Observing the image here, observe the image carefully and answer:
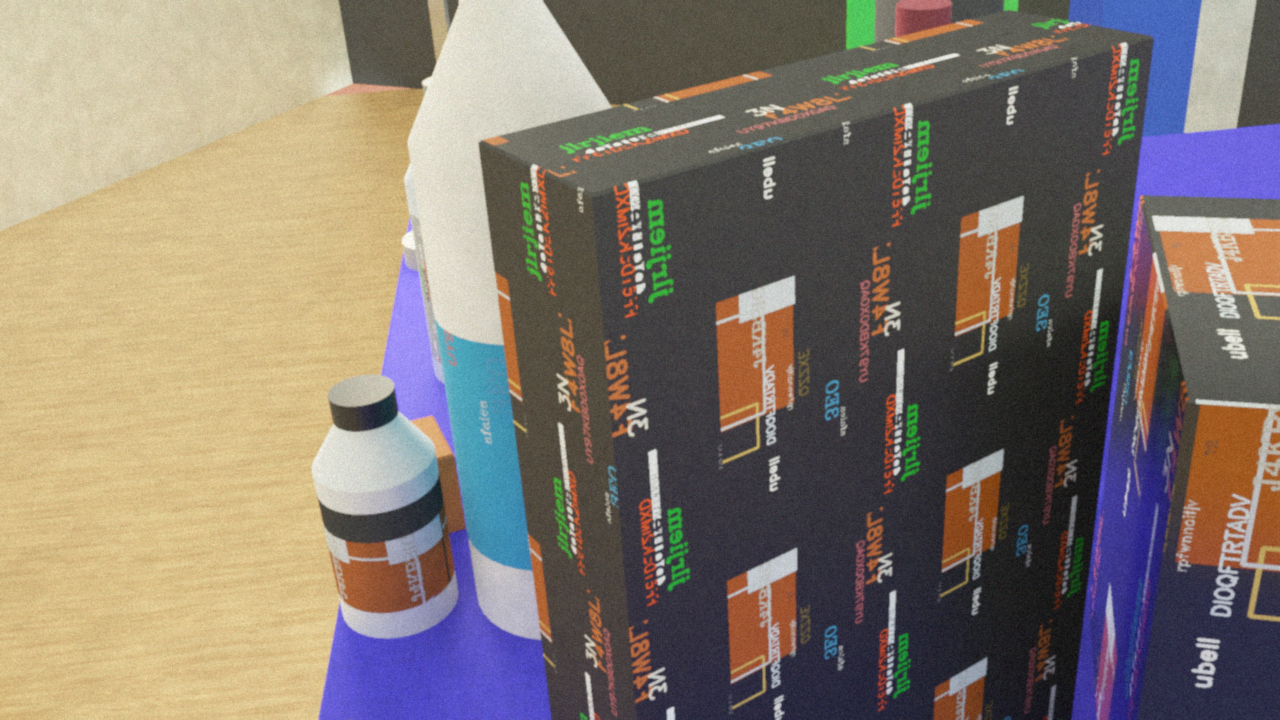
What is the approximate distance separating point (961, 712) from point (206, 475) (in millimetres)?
2317

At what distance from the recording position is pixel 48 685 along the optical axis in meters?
2.003

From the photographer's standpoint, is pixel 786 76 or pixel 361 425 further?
pixel 361 425

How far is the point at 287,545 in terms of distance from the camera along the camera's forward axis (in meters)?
2.306

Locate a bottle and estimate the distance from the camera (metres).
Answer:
[383,513], 0.569 metres

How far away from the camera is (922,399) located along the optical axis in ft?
1.231

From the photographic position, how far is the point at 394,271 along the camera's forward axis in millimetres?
3431

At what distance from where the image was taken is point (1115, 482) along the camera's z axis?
0.513 meters

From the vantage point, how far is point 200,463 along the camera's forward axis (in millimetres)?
2587

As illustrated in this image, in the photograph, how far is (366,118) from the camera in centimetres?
479.4

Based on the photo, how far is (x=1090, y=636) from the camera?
0.570 m

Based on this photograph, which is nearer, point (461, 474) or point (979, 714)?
point (979, 714)

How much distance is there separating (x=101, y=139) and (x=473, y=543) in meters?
4.086

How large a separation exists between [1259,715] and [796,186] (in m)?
0.231

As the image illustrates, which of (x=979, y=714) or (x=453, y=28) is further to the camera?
(x=453, y=28)

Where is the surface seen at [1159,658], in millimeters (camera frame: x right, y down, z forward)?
(162, 93, 394)

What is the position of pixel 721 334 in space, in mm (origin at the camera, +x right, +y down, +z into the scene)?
(21, -6, 321)

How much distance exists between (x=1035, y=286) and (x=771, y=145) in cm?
12.2
